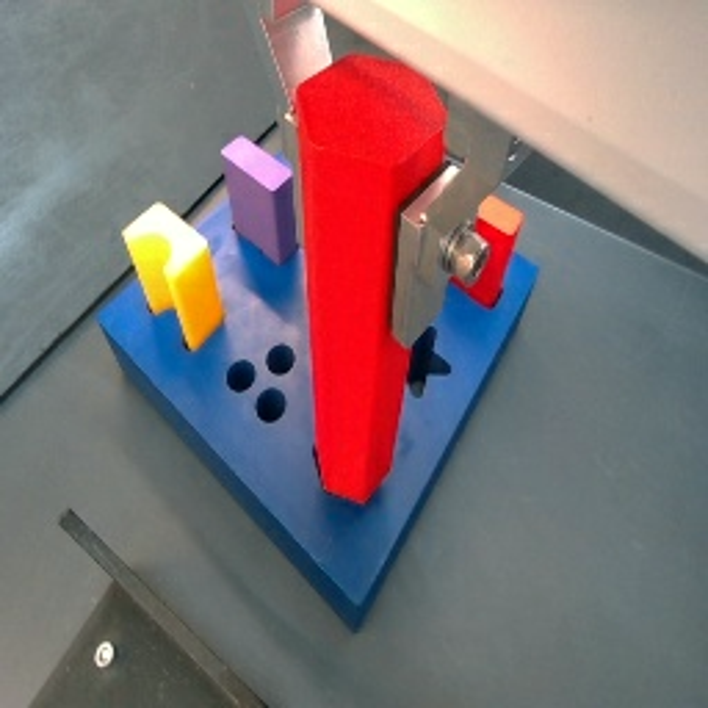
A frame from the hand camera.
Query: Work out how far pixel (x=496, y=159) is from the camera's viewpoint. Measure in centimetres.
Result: 9.6 centimetres.
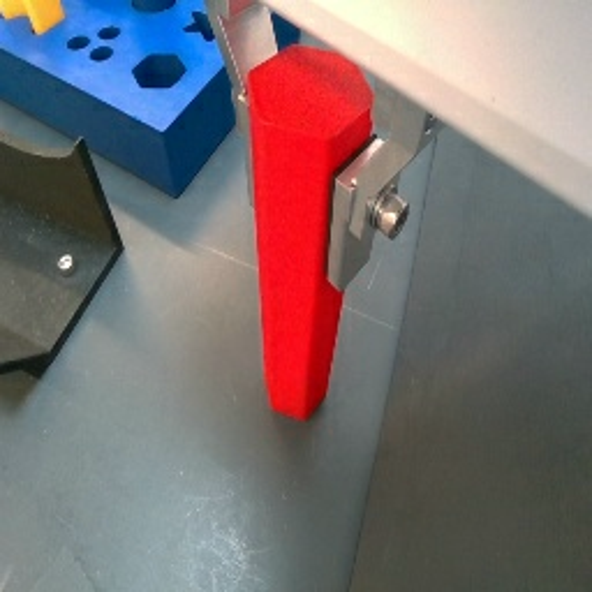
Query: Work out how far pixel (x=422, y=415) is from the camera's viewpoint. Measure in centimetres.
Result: 19.5 centimetres.
